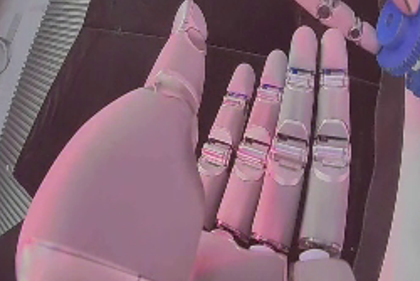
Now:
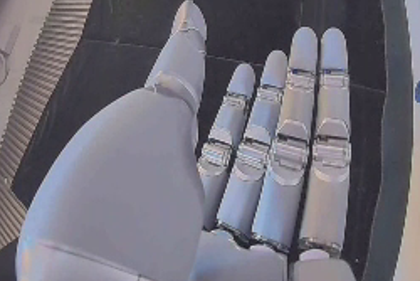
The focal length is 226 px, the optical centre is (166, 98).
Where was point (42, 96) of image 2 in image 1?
[45, 84]
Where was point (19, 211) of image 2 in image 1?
[20, 197]
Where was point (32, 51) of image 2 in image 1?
[34, 39]
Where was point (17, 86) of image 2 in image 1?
[19, 74]
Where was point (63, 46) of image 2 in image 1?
[65, 34]
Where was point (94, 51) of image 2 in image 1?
[96, 39]
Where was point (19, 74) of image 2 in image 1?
[20, 62]
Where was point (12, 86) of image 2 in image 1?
[14, 74]
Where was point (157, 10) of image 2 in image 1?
[158, 0]
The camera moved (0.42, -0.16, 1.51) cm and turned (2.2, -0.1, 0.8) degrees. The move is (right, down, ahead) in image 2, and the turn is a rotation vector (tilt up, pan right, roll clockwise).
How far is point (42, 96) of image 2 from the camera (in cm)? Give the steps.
Same point in image 1: (45, 84)
Lens distortion: too large to triangulate
Estimated depth ≈ 122.7 cm
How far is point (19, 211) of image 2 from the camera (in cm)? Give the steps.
Same point in image 1: (20, 197)
Lens distortion: too large to triangulate
Estimated depth ≈ 105.3 cm
